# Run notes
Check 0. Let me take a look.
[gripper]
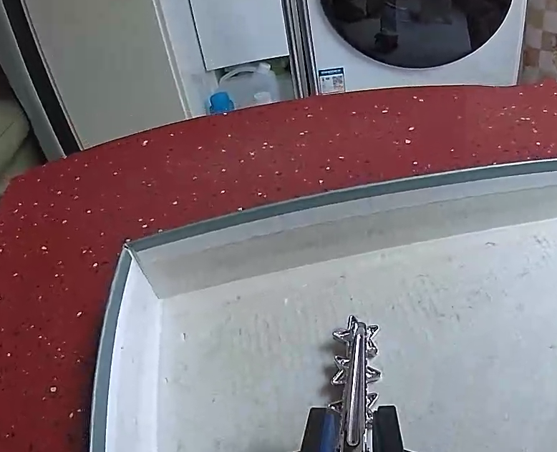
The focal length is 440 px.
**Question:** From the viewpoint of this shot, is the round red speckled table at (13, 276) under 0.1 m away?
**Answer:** No.

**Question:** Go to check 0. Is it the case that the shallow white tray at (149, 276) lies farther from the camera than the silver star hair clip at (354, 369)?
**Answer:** Yes.

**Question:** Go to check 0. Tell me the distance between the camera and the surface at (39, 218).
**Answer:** The distance between the camera and the surface at (39, 218) comes out to 0.288 m.

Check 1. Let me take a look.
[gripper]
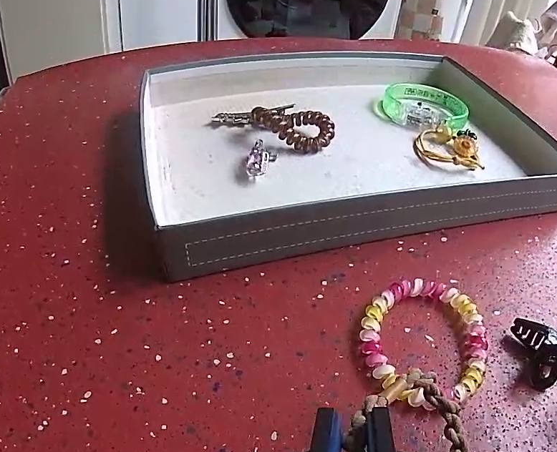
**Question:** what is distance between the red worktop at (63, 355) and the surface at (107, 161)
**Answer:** As the crow flies, the red worktop at (63, 355) to the surface at (107, 161) is 0.162 m.

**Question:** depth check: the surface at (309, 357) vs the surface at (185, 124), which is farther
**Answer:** From the camera's viewpoint, the farther of the surface at (309, 357) and the surface at (185, 124) is the surface at (185, 124).

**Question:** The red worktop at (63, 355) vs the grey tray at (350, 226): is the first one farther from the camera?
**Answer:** No.

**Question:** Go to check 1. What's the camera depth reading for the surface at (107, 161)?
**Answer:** The estimated depth of the surface at (107, 161) from the camera is 0.309 m.

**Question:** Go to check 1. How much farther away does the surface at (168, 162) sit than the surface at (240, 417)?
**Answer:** From the camera, the surface at (168, 162) is more distant than the surface at (240, 417) by 0.132 m.

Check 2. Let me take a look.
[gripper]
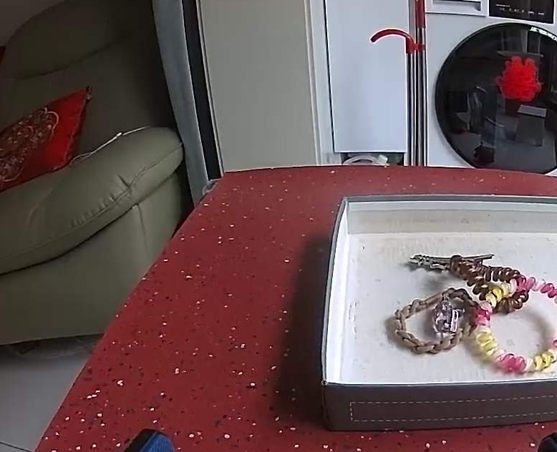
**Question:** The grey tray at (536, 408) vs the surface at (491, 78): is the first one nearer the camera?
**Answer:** Yes.

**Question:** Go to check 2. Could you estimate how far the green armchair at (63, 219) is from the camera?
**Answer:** The z-distance from the camera to the green armchair at (63, 219) is 0.878 m.

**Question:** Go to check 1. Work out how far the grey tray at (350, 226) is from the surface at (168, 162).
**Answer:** In the real scene, the grey tray at (350, 226) and the surface at (168, 162) are separated by 0.141 m, point to point.

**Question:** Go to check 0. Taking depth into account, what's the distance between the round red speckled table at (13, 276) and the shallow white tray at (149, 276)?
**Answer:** The Euclidean distance from the round red speckled table at (13, 276) to the shallow white tray at (149, 276) measures 0.132 m.

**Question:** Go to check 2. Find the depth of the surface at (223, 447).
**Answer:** The surface at (223, 447) sits 0.211 m from the camera.

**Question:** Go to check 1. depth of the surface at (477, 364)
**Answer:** As far as I can tell, the surface at (477, 364) is 0.178 m from the camera.

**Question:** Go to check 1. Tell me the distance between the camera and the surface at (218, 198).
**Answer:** The scene depth at the surface at (218, 198) is 0.269 m.

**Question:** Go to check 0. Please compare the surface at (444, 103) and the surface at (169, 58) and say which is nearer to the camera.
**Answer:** Measured from the camera, the closer of the surface at (444, 103) and the surface at (169, 58) is the surface at (444, 103).

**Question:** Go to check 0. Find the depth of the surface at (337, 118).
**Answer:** The surface at (337, 118) is at a depth of 0.294 m.

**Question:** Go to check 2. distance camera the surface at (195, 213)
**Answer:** As far as I can tell, the surface at (195, 213) is 0.484 m from the camera.

